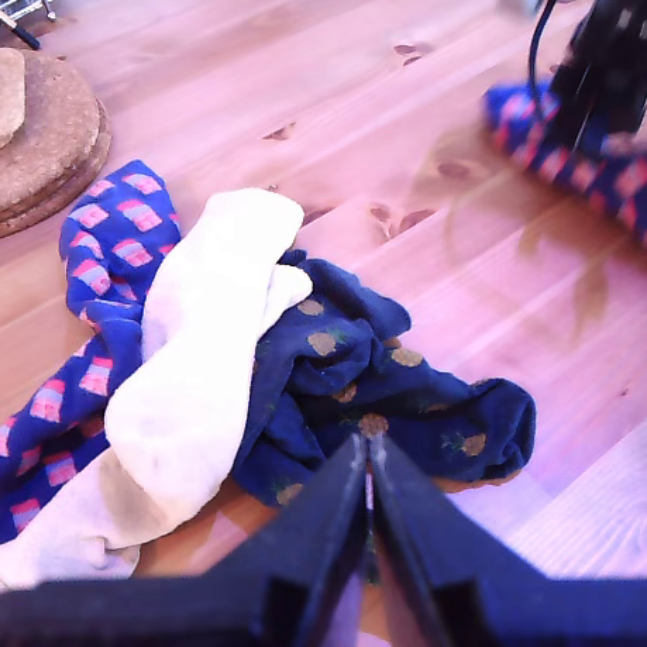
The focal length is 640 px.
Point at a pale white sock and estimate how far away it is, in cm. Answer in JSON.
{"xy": [220, 291], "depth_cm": 34.8}
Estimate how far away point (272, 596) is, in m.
0.059
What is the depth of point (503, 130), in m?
0.479
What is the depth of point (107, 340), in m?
0.329
